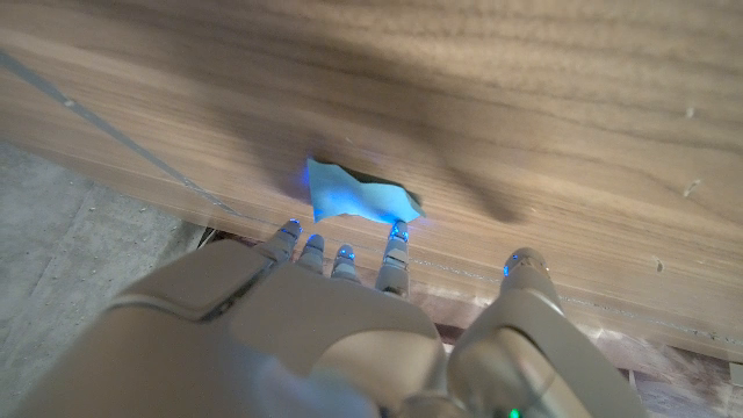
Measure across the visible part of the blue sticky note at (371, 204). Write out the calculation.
Physical span ≈ 7.3 cm
Opposite edges: (307, 187), (418, 217)
Span in pixels = √((418 − 307)² + (217 − 187)²) = 115 px
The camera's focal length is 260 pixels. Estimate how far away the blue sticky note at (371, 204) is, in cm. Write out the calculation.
Depth = focal length × physical span ÷ span in pixels = 260 × 7.3 ÷ 115 = 16.5 cm
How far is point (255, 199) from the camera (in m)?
0.26
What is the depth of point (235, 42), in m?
0.08
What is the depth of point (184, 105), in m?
0.12
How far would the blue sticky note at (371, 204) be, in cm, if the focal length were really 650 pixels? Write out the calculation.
Depth = focal length × physical span ÷ span in pixels = 650 × 7.3 ÷ 115 = 41.3 cm
